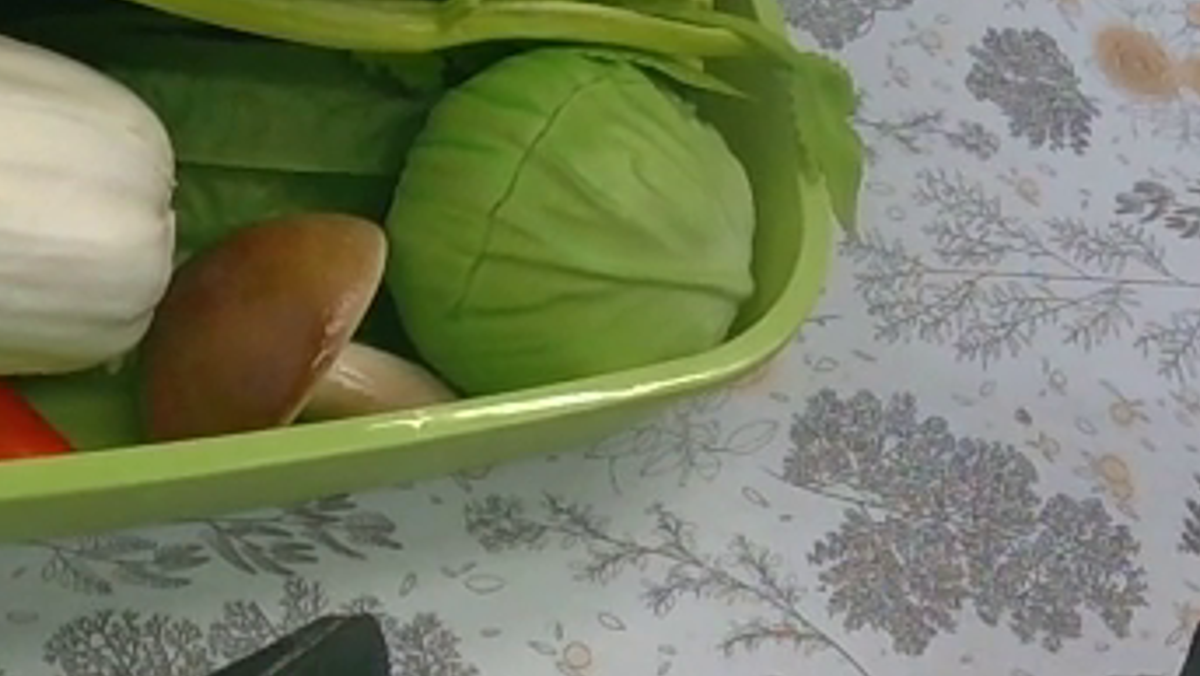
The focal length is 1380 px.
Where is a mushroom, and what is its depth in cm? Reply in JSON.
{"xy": [246, 348], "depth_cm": 31.3}
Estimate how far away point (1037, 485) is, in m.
0.46
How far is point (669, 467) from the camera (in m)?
0.41
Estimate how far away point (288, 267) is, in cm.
32.0
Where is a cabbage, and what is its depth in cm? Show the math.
Location: (572, 218)
Opposite edges: (393, 249), (742, 175)
Apparent size = sqrt((742 - 393)^2 + (249 - 175)^2) = 357 px
Physical size: about 9.2 cm
Distance from the camera = focal length * physical size / apparent size = 1380 * 9.2 / 357 = 35.6 cm
